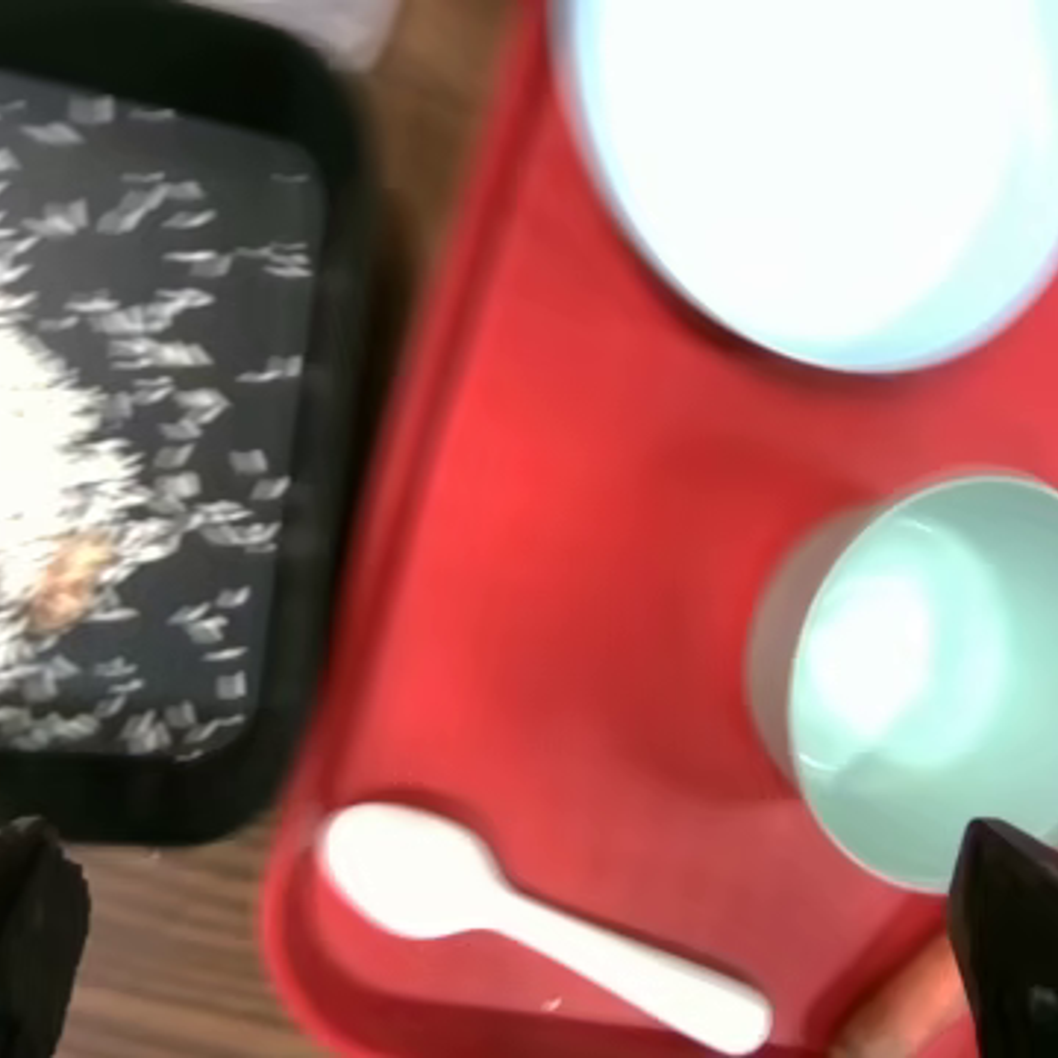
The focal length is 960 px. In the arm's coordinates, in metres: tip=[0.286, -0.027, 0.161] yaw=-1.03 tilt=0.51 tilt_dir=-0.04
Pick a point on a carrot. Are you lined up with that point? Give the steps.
Carrot: at (918, 1003)
Spot straight below the gripper: (330, 639)
Error right in the picture ≈ 0.187 m
Error up in the picture ≈ -0.124 m
Picture right, in the arm's axes = (cos(yaw), sin(yaw)) = (cos(-1.03), sin(-1.03)) = (0.515, -0.857)
Picture up, in the arm's axes = (-sin(yaw), cos(yaw)) = (0.857, 0.515)
Move = error right * picture right + error up * picture up = 0.187 * (0.515, -0.857) + (-0.124) * (0.857, 0.515) = (-0.010, -0.224) m
Goal = tip + move = (0.286, -0.027) + (-0.010, -0.224) = (0.276, -0.251) m
Distance to move = sqrt((-0.010)^2 + (-0.224)^2) = 0.224 m
Lined up (within 0.02 m)? 0.224 >= 0.02, so no
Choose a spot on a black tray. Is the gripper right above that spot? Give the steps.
Black tray: at (154, 54)
Spot straight below the gripper: (330, 639)
Error right in the picture ≈ -0.044 m
Error up in the picture ≈ 0.139 m
Picture right, in the arm's axes = (cos(yaw), sin(yaw)) = (cos(-1.03), sin(-1.03)) = (0.515, -0.857)
Picture up, in the arm's axes = (-sin(yaw), cos(yaw)) = (0.857, 0.515)
Move = error right * picture right + error up * picture up = -0.044 * (0.515, -0.857) + 0.139 * (0.857, 0.515) = (0.096, 0.109) m
Goal = tip + move = (0.286, -0.027) + (0.096, 0.109) = (0.382, 0.082) m
Distance to move = sqrt(0.096^2 + 0.109^2) = 0.145 m
Lined up (within 0.02 m)? 0.145 >= 0.02, so no
